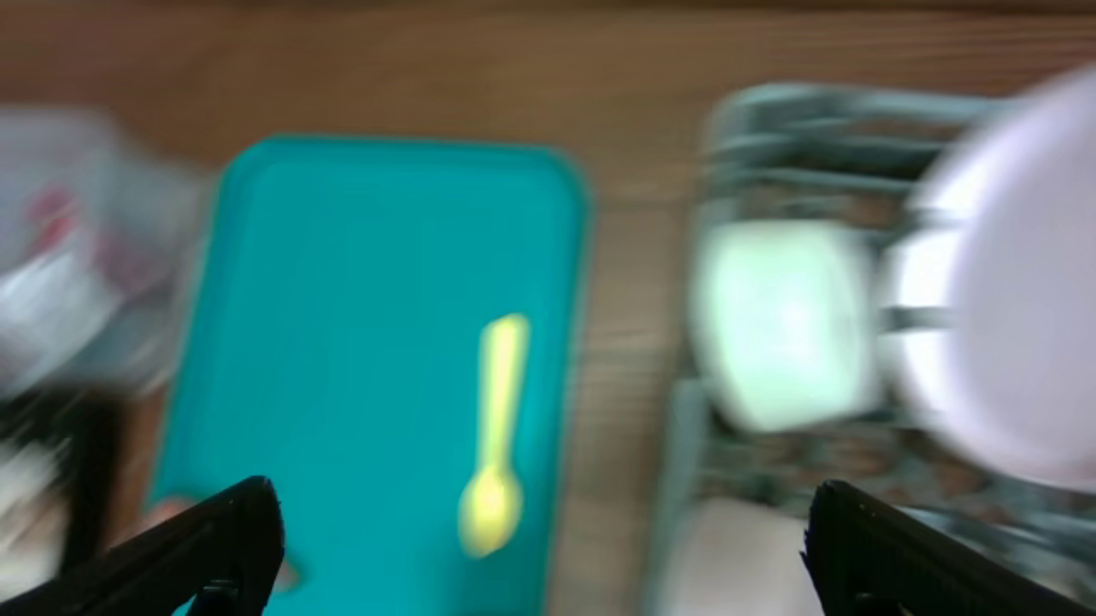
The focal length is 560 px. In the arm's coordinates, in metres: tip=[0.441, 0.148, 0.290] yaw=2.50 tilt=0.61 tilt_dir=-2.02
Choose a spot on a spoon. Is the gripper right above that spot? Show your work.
Spoon: at (492, 493)
Where the gripper would land: (603, 428)
Gap right in the picture ≈ -0.074 m
Gap up in the picture ≈ -0.044 m
Picture right, in the arm's axes = (cos(yaw), sin(yaw)) = (cos(2.50), sin(2.50)) = (-0.801, 0.598)
Picture up, in the arm's axes = (-sin(yaw), cos(yaw)) = (-0.598, -0.801)
Move = gap right * picture right + gap up * picture up = -0.074 * (-0.801, 0.598) + (-0.044) * (-0.598, -0.801) = (0.086, -0.009) m
New position = tip + move = (0.441, 0.148) + (0.086, -0.009) = (0.527, 0.139) m
Distance to move = sqrt(0.086^2 + (-0.009)^2) = 0.086 m
Lined up (within 0.02 m)? 0.086 >= 0.02, so no
